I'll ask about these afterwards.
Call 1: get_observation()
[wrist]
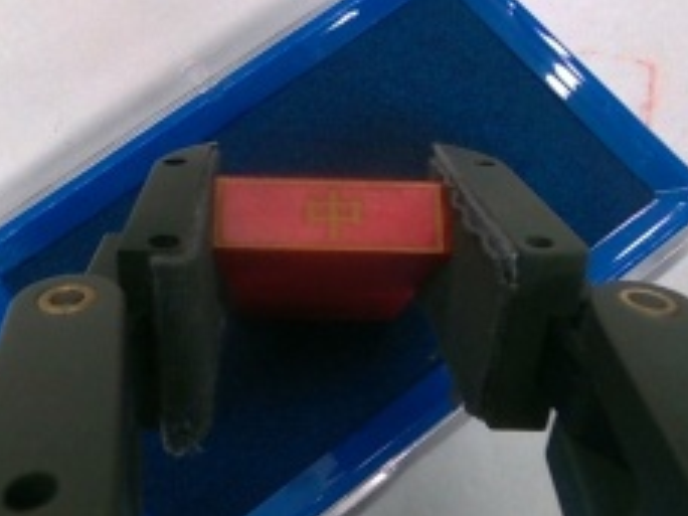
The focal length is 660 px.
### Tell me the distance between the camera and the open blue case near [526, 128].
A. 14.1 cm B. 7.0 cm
A

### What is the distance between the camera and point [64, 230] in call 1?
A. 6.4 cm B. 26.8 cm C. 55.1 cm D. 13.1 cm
D

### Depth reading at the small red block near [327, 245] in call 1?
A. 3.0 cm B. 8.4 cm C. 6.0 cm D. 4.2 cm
B

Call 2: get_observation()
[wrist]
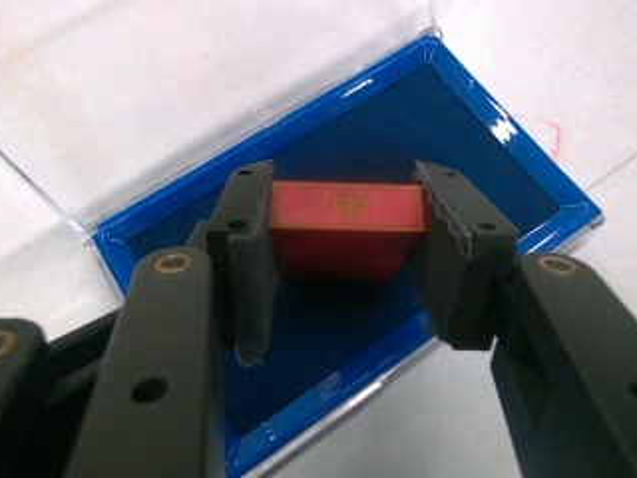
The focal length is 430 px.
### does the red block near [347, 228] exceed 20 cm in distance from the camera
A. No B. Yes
A

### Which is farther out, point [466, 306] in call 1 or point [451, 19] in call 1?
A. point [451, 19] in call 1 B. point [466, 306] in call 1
A

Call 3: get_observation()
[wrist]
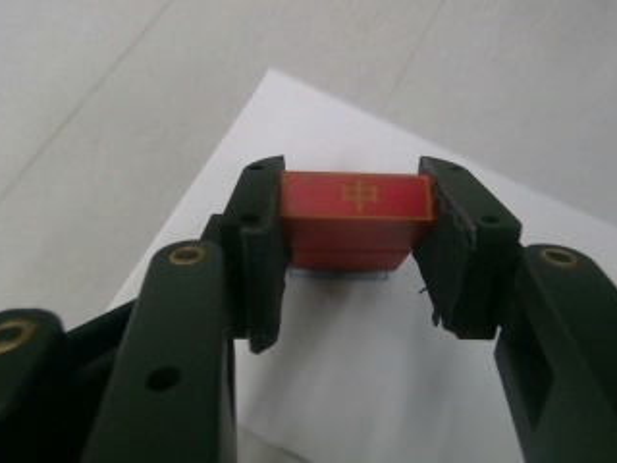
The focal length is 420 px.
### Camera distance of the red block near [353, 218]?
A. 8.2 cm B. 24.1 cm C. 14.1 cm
A

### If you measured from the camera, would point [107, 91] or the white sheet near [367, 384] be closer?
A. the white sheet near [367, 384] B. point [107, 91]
A

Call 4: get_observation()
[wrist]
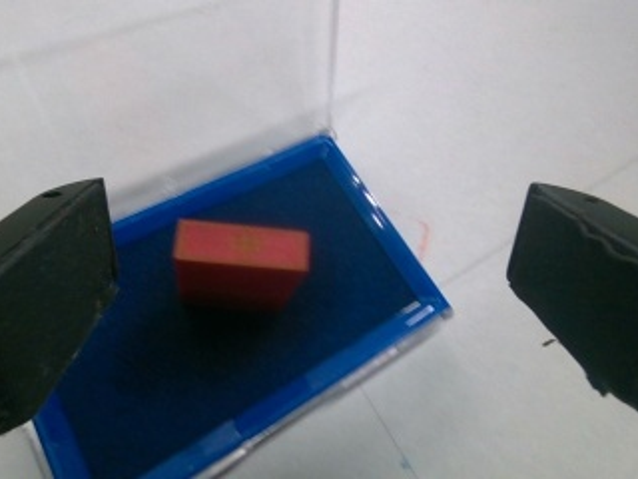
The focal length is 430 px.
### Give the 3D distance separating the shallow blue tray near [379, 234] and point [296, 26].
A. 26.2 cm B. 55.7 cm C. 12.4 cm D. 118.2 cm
C

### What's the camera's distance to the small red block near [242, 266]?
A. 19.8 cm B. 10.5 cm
B

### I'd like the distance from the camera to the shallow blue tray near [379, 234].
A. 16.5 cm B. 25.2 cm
A

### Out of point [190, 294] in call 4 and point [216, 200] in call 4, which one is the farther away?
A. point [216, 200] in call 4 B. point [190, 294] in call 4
A

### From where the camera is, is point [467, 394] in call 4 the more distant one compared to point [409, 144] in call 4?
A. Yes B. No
B

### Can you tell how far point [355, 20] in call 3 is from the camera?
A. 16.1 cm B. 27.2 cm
A

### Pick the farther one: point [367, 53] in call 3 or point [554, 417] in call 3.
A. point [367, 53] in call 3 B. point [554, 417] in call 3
A

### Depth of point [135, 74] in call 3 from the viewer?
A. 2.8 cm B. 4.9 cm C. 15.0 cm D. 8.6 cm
C

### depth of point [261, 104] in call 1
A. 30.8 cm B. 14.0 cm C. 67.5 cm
B

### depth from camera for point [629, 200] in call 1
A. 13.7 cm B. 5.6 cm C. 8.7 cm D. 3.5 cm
A

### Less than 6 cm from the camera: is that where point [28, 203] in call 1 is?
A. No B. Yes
A

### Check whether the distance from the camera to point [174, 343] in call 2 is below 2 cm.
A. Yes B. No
B

